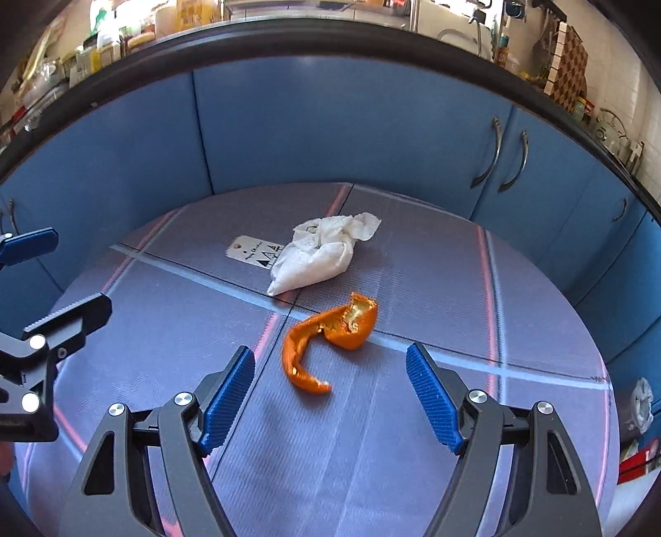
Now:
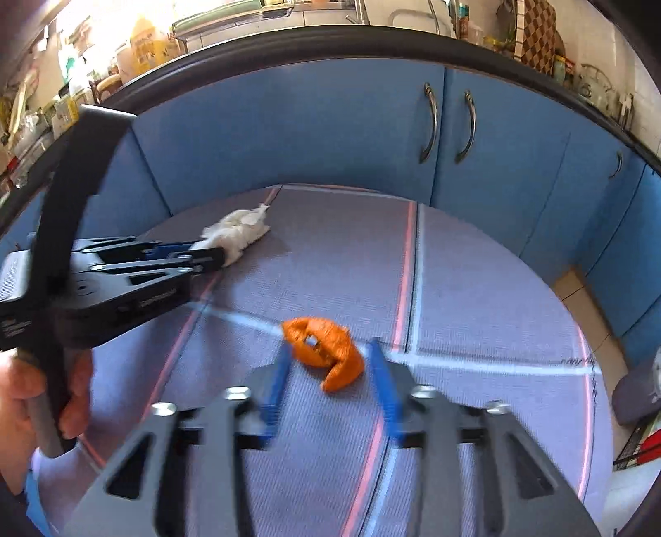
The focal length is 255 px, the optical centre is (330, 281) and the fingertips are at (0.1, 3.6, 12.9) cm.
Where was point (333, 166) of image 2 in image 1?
[389, 173]
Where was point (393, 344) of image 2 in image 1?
[489, 359]
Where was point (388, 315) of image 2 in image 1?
[480, 331]
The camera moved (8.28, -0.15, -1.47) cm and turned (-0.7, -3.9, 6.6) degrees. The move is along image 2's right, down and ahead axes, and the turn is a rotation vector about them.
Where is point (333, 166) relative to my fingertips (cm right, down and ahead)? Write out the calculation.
Same point in image 1: (389, 173)
Lens distortion: too large to triangulate
Depth by eye ≈ 28.9 cm
Right of the camera ≈ 0.4 cm
Down from the camera ≈ -14.1 cm
Offset = (right, down, depth) − fingertips = (0.4, -14.1, 28.9) − (0.1, 3.6, 12.9) = (0.3, -17.7, 16.0) cm
Between the fingers? no
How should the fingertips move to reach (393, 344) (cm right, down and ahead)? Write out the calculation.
Same point in image 1: (489, 359)
Lens distortion: too large to triangulate
Depth by eye ≈ 15.0 cm
Right of the camera ≈ 3.9 cm
Down from the camera ≈ 3.9 cm
Offset = (right, down, depth) − fingertips = (3.9, 3.9, 15.0) − (0.1, 3.6, 12.9) = (3.8, 0.3, 2.1) cm
Between the fingers? no
